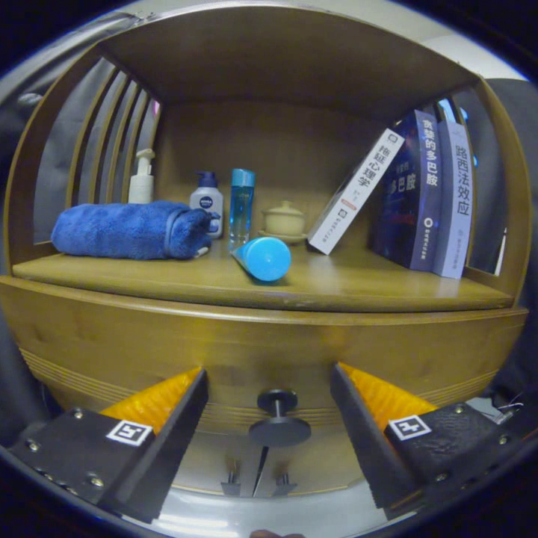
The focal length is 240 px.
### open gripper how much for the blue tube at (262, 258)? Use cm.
Best guess: 3.4 cm.

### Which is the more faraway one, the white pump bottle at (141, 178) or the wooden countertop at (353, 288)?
The white pump bottle is more distant.

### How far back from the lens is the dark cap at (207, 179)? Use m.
0.397 m, roughly.

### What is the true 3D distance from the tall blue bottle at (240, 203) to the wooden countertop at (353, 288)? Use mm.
That's roughly 294 mm.

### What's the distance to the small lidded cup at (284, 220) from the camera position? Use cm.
Roughly 38.7 cm.

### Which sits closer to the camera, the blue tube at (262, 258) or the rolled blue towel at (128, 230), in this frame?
The blue tube, I think.

